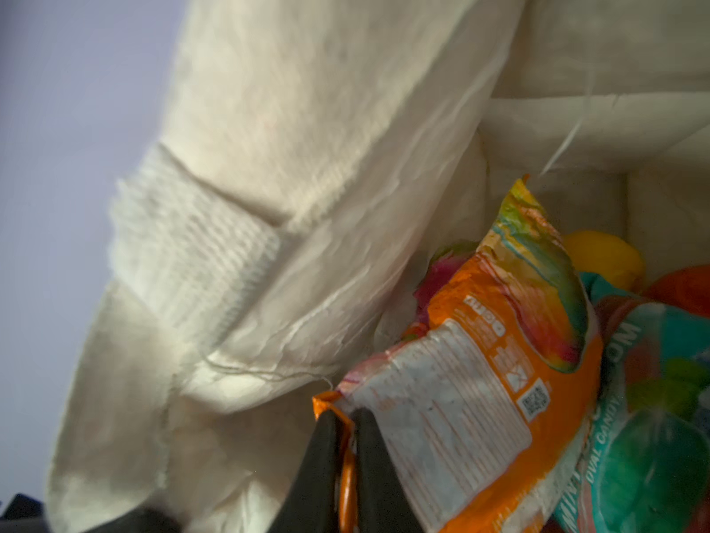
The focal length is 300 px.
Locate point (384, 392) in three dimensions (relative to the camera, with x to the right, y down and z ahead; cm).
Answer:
(0.9, 3.6, 9.3)

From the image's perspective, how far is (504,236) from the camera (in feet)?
0.40

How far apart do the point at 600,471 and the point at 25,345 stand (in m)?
0.52

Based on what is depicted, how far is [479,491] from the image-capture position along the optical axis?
0.09 metres

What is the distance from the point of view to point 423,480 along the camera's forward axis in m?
0.09

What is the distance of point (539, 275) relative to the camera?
112 millimetres

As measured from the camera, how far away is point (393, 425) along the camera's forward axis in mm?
89

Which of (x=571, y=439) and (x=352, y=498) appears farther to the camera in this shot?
(x=571, y=439)

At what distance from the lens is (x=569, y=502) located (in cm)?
12.5

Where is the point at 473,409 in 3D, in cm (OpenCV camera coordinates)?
(3.6, 4.1, 9.5)

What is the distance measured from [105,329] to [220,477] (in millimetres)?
63

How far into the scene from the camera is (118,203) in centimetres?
5.1

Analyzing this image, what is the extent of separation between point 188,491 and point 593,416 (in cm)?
14.6

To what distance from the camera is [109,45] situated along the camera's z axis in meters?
0.34

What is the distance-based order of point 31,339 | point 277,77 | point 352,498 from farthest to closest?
point 31,339 → point 352,498 → point 277,77

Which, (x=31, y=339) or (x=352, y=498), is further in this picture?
(x=31, y=339)

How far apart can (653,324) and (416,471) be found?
103 mm
